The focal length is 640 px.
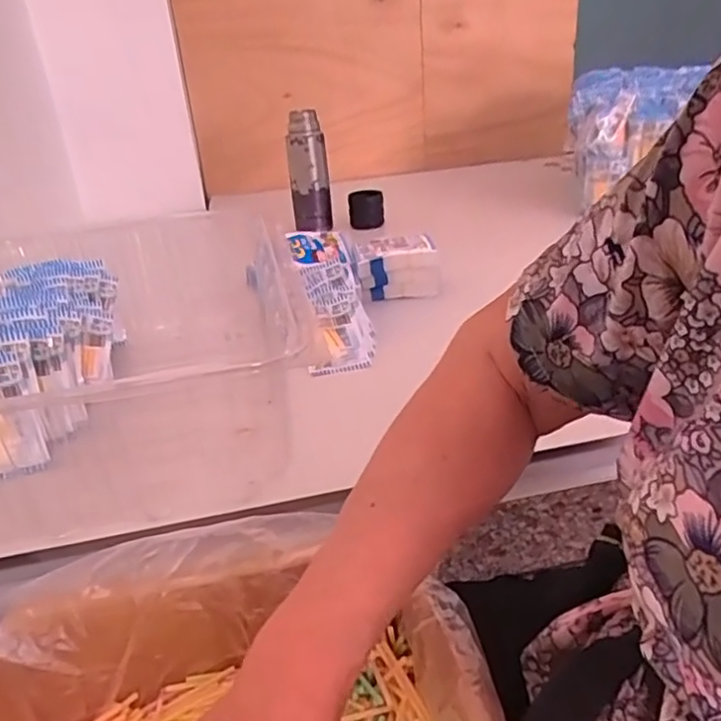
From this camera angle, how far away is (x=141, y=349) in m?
0.763

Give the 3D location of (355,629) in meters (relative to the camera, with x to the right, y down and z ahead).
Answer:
(-0.003, 0.133, 0.316)

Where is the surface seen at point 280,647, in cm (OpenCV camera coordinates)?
(-3.8, 13.5, 30.0)

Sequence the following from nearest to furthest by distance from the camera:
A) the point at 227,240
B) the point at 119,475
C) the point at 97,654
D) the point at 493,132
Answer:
the point at 97,654 < the point at 119,475 < the point at 227,240 < the point at 493,132

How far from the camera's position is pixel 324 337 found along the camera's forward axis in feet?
2.292

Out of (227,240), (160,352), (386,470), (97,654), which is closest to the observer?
(386,470)

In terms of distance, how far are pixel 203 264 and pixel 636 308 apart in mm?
1162

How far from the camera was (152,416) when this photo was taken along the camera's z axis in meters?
0.587

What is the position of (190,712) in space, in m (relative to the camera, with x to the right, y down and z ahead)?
(-0.114, 0.235, 0.425)

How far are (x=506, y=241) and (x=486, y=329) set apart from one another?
1114mm

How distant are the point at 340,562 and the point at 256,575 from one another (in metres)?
0.106

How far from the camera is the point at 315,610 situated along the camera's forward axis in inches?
12.30

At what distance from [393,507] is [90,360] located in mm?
449

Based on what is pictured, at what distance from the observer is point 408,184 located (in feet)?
4.955

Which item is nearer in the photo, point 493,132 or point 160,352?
point 160,352

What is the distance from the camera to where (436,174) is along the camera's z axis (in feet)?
5.068

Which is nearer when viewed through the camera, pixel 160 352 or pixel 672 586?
pixel 672 586

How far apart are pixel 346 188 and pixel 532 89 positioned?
52.5 cm

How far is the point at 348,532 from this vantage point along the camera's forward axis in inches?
13.35

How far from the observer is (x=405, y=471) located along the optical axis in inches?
13.52

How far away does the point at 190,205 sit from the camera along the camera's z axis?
146.1 centimetres

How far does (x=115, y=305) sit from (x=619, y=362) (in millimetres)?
620

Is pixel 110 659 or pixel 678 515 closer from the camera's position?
pixel 678 515
